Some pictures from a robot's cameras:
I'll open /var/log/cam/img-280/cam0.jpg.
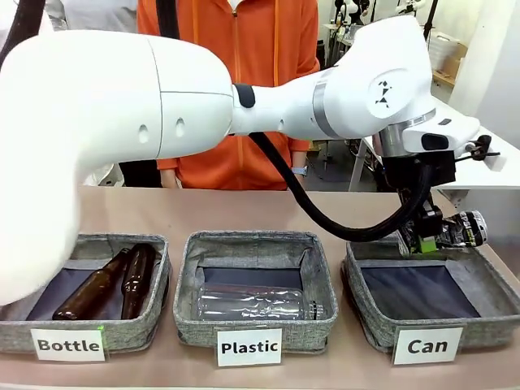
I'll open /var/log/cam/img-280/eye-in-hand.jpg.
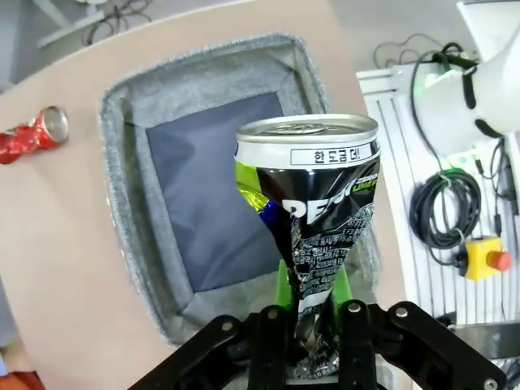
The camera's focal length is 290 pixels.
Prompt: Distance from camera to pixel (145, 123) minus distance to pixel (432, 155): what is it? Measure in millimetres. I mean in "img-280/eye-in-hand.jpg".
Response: -154 millimeters

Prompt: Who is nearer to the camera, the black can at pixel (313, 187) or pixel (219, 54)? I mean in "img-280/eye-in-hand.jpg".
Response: the black can at pixel (313, 187)

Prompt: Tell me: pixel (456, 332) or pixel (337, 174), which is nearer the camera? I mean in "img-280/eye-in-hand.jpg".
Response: pixel (337, 174)

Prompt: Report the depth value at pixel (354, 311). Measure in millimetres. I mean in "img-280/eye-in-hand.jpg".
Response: 99 millimeters

